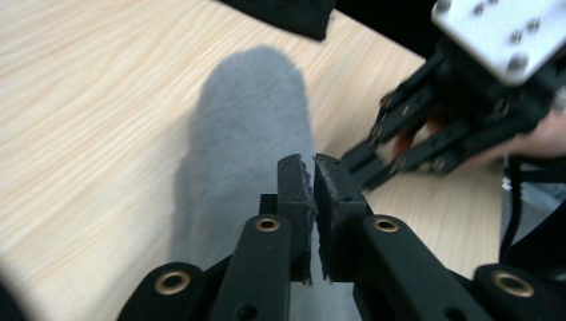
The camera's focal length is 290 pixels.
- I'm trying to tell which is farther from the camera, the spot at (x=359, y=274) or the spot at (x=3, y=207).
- The spot at (x=3, y=207)
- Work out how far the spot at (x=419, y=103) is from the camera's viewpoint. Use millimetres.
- 197 millimeters
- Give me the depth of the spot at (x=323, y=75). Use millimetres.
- 311 millimeters
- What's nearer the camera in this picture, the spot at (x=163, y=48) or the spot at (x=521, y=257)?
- The spot at (x=163, y=48)
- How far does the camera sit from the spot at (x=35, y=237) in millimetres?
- 167 millimeters
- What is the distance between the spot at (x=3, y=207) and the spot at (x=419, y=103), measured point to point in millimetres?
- 269 millimeters
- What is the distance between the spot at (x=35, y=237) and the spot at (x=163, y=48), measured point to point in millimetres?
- 187 millimeters
